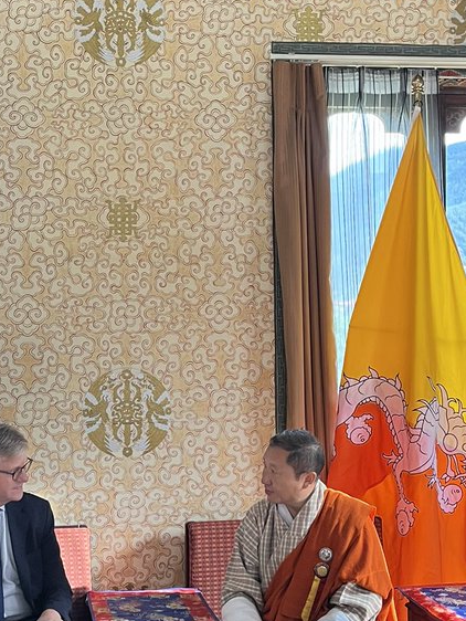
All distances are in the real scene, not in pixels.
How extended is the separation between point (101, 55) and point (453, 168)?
1.56 m

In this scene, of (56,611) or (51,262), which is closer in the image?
(56,611)

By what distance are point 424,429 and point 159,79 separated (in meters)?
1.69

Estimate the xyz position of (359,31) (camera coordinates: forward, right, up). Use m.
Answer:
(4.22, 0.50, 1.11)

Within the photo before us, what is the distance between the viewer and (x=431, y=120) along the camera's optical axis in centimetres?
430

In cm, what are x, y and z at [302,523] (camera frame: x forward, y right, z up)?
(330, 22, -67)

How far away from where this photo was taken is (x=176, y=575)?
403 cm

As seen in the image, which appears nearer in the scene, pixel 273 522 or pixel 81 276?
pixel 273 522

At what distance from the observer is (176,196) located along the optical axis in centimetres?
405

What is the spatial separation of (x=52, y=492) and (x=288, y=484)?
1.13m

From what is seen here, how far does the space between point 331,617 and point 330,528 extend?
0.27 m

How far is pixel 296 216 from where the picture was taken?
404 centimetres

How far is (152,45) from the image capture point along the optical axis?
4.04 metres

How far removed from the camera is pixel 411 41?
427 cm

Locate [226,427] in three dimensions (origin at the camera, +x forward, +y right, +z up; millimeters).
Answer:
(4086, -25, -457)

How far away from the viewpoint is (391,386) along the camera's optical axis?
4038mm

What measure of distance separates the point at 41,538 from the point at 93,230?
1.25 metres

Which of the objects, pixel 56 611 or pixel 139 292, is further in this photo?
pixel 139 292

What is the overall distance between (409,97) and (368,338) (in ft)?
3.35

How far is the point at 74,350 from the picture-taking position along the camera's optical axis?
3.96m

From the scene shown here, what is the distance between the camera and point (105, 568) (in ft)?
13.1
